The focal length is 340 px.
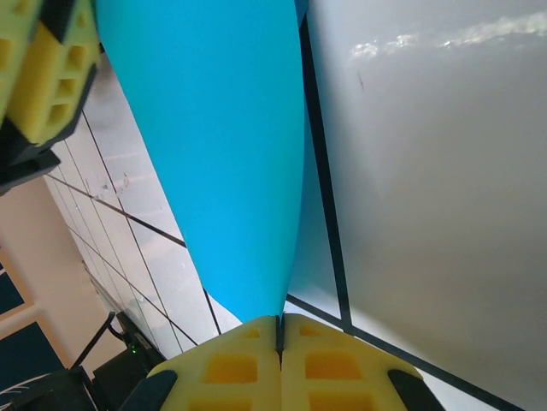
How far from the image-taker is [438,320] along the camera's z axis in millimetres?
76

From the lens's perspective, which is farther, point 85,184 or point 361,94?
point 85,184

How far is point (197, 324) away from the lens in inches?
8.86

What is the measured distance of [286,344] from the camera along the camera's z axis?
7.2 cm

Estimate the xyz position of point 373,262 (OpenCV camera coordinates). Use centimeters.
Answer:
(2.5, 1.3, 8.4)

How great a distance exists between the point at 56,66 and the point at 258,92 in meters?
0.078

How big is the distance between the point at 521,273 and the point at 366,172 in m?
0.034

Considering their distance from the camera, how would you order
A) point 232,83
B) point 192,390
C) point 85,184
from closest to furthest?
point 192,390 < point 232,83 < point 85,184

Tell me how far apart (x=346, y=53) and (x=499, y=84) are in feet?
0.091

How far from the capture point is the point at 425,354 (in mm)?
84

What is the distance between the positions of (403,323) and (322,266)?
0.087 feet

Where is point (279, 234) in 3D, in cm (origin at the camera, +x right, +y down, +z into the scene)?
(0.2, 0.7, 9.9)

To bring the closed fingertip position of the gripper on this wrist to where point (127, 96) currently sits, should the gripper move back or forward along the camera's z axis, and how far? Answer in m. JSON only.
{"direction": "forward", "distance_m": 0.040}

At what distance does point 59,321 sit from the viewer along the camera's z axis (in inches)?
25.57

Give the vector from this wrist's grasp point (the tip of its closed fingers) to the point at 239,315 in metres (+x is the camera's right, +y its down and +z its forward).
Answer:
(-0.017, 0.011, 0.053)

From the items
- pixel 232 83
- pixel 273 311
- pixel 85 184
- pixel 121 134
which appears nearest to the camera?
pixel 232 83

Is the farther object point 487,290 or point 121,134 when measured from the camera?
point 121,134

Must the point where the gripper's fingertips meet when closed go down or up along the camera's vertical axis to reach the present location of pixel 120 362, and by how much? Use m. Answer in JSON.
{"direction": "down", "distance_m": 0.157}

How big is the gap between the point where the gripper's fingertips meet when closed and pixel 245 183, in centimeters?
4.4

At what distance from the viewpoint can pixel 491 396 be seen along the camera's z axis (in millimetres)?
74

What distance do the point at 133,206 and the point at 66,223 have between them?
460mm

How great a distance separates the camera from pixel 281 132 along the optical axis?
0.267 ft

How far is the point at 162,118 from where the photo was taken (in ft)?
0.402

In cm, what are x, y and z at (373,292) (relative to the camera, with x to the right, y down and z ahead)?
(2.6, 2.2, 8.8)

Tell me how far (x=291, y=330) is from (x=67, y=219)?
23.02 inches

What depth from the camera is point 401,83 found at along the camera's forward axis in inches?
2.39

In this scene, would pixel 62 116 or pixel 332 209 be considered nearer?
pixel 332 209
